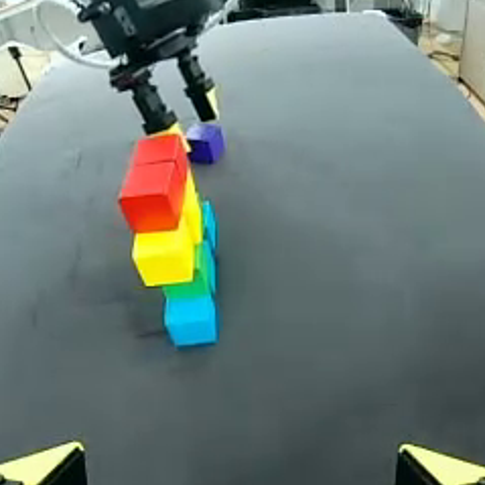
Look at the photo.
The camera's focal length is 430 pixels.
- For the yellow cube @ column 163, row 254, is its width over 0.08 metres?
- No
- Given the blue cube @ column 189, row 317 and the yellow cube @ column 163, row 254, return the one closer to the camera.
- The yellow cube
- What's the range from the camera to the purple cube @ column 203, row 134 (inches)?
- 16.5 inches
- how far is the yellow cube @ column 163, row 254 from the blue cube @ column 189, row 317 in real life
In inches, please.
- 2.2 inches
